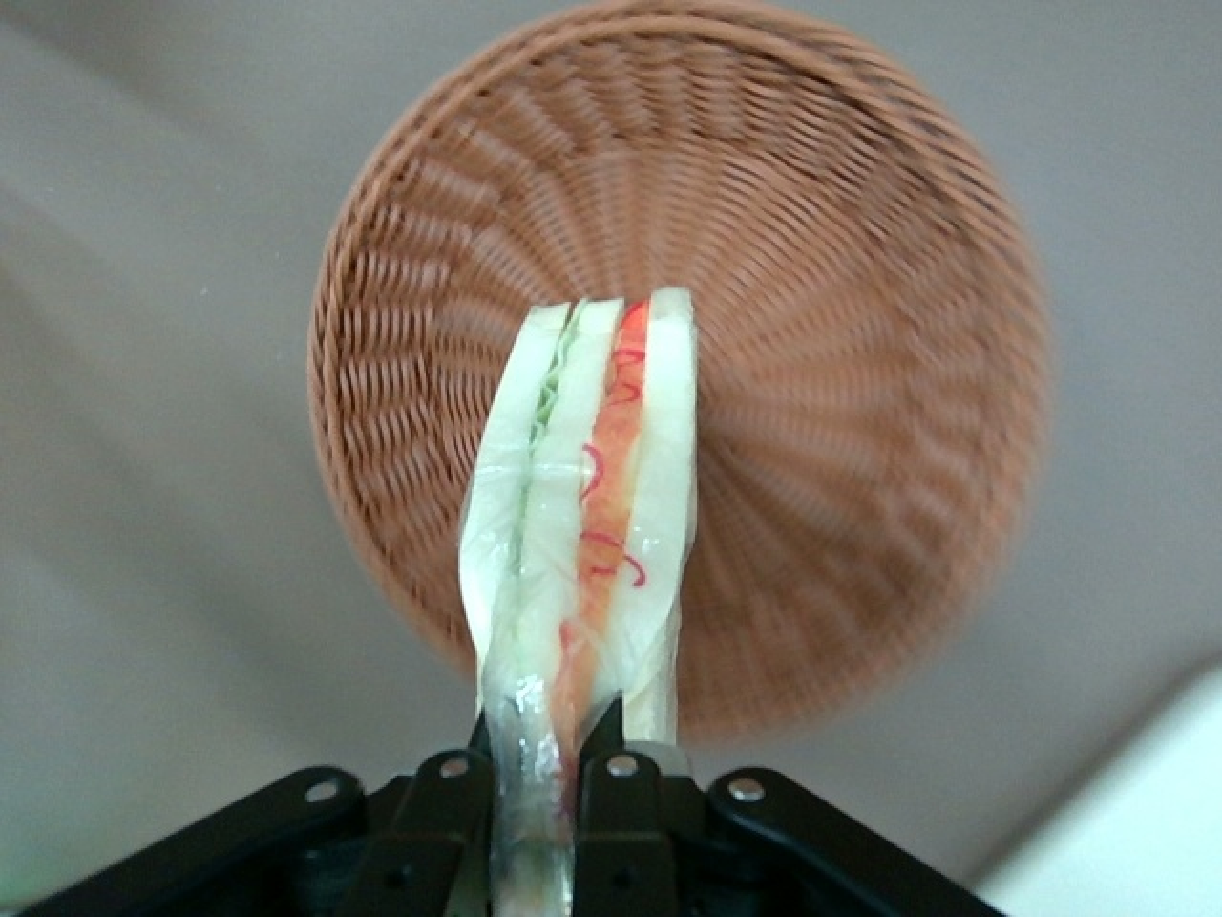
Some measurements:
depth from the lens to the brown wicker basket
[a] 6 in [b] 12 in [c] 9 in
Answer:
b
